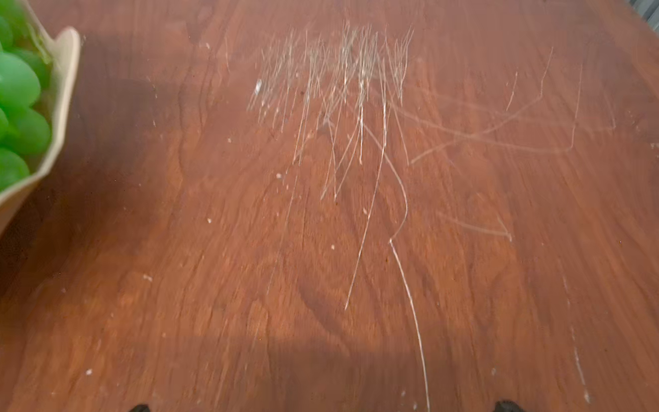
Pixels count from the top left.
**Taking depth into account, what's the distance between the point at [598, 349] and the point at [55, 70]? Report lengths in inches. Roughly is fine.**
11 in

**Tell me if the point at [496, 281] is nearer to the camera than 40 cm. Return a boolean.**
True

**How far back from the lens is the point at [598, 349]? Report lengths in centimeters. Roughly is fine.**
15 cm

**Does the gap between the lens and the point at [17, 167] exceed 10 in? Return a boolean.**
False

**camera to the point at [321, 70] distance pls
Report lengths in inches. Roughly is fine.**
11 in

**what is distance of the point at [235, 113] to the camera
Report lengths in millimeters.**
235 mm

